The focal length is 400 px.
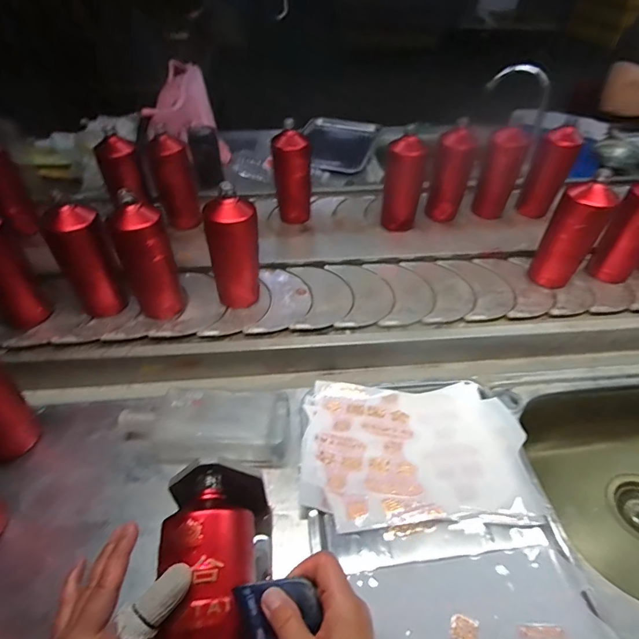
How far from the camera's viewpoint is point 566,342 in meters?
0.674

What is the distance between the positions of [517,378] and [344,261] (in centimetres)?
39.1

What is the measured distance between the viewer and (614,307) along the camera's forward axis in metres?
0.719

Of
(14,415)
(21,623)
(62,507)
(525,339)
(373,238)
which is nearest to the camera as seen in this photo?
(21,623)

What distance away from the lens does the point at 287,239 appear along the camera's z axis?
0.873 meters

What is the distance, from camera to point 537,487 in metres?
0.497

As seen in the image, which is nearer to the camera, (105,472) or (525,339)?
(105,472)

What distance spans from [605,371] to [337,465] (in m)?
0.463

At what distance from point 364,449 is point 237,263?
0.362 m

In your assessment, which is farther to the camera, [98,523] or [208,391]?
[208,391]

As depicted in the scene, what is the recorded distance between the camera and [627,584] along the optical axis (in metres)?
0.606

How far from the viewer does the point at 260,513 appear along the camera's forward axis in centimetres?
46.0

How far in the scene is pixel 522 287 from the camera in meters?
0.767

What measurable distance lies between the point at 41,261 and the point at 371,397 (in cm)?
71.2

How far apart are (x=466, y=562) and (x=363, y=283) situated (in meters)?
0.481

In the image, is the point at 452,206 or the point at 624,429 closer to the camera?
the point at 624,429

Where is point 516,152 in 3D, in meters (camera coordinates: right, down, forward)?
(0.424, -0.360, 0.860)

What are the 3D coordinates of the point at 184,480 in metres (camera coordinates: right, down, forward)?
(-0.136, 0.163, 0.403)

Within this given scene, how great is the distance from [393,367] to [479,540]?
11.59 inches

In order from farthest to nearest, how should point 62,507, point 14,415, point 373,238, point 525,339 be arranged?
1. point 373,238
2. point 525,339
3. point 14,415
4. point 62,507

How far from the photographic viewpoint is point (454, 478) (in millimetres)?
508

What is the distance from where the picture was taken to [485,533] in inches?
18.06

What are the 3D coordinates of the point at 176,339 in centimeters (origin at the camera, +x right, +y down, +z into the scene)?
(-23.2, 3.2, 64.9)
